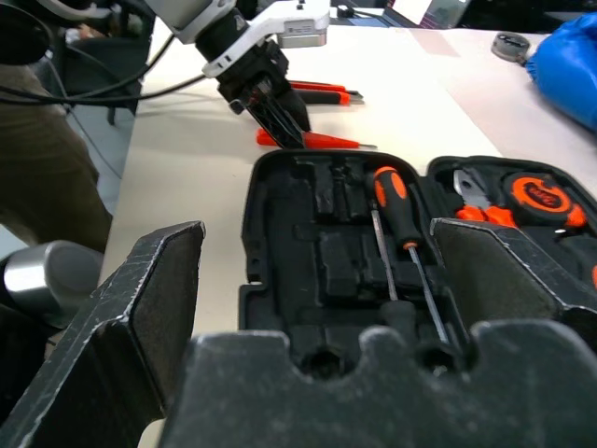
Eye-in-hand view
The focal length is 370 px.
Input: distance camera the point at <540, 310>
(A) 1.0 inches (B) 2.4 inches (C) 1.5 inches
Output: (B) 2.4 inches
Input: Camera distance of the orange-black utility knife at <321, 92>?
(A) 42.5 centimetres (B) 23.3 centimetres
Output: (A) 42.5 centimetres
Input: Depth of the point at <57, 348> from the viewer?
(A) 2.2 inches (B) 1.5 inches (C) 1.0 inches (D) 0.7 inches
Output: (A) 2.2 inches
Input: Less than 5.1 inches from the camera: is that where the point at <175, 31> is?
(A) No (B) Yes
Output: (A) No
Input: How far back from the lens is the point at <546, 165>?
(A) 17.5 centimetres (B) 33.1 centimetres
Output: (B) 33.1 centimetres
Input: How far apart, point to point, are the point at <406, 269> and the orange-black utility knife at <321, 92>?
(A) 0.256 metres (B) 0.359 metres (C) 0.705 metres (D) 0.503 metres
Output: (A) 0.256 metres
